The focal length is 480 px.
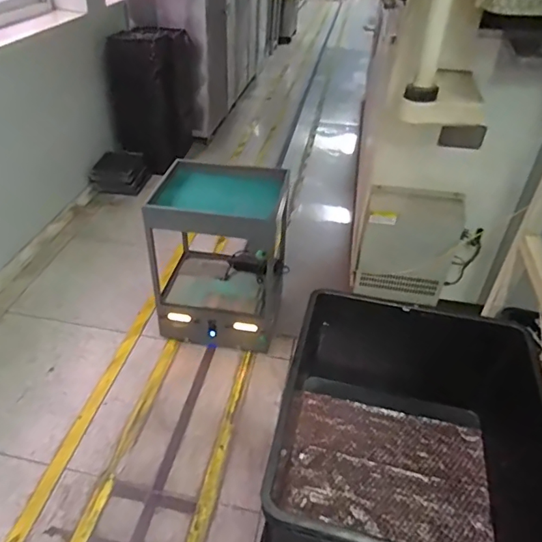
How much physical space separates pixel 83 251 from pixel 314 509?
1666 millimetres

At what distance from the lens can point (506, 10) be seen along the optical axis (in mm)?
1090

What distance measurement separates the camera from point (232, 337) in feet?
5.84

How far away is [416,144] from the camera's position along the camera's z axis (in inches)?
63.24

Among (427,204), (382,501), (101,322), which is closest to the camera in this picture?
(382,501)

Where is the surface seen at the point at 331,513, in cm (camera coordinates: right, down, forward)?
(12.9, 52.3, 102.6)

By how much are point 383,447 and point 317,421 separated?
0.17m

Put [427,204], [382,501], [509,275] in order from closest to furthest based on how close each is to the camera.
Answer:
[382,501] < [509,275] < [427,204]

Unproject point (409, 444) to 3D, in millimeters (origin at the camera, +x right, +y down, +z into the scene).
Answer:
(335, 425, 1182)

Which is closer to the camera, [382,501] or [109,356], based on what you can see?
[382,501]

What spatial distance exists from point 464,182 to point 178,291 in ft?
3.50

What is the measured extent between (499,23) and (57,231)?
2093 millimetres

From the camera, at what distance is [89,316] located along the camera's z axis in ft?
6.31

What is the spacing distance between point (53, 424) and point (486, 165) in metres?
1.62

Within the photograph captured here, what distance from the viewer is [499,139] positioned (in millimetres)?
1543

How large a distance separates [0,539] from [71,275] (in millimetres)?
1156

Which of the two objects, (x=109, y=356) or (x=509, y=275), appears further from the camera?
(x=109, y=356)

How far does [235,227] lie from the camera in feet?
5.06

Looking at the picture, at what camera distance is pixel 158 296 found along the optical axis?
1.76m

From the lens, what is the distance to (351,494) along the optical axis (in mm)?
1065

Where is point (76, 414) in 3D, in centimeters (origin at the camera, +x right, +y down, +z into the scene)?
(-64.5, 47.7, 152.9)

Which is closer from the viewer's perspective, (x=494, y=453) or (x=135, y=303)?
(x=494, y=453)

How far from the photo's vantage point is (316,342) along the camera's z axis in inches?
48.63
